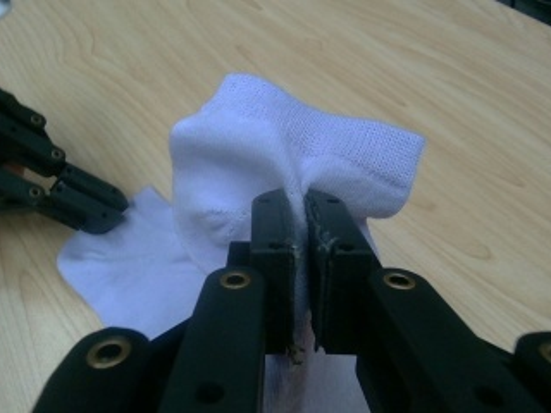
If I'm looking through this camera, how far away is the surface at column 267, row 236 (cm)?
7.8
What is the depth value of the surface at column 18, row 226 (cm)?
22.4
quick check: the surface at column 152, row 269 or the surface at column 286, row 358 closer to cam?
surface at column 286, row 358
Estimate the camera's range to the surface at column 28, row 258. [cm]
21.3
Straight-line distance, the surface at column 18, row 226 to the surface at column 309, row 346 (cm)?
21.9
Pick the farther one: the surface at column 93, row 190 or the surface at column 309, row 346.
surface at column 93, row 190
